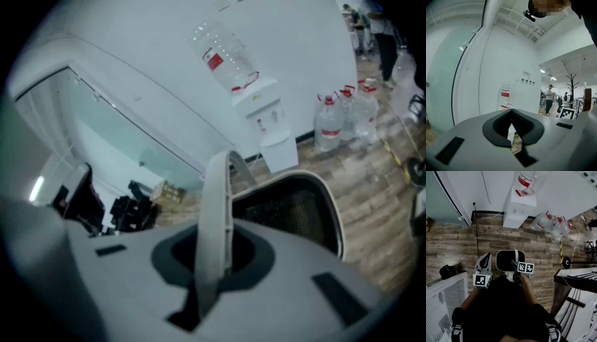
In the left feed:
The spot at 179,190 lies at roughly 197.6cm from the camera.
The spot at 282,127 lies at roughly 58.3cm from the camera.
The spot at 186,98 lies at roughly 74.8cm from the camera.
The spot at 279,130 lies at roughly 60.8cm from the camera.
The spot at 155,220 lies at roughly 225.7cm from the camera.
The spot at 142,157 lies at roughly 121.2cm from the camera.
